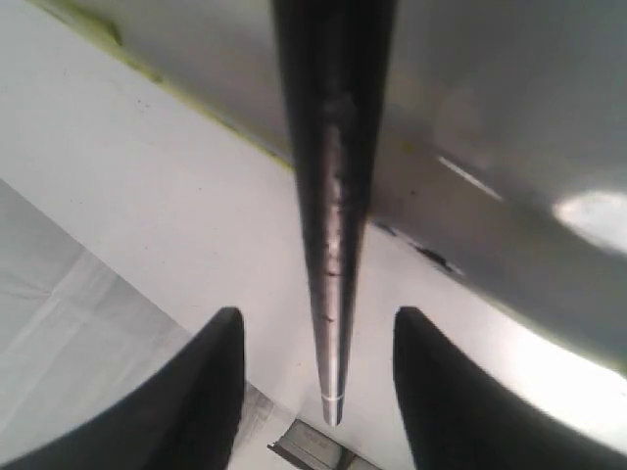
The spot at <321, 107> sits 7 centimeters from the camera.
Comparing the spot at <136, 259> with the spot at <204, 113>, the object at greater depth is the spot at <136, 259>.
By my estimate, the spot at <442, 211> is 8 centimeters from the camera.
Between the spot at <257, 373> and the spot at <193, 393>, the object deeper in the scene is the spot at <257, 373>.
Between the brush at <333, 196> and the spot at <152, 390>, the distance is 4 centimeters.
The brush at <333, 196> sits 9 centimeters from the camera.
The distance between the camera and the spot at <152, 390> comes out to 8 centimeters.
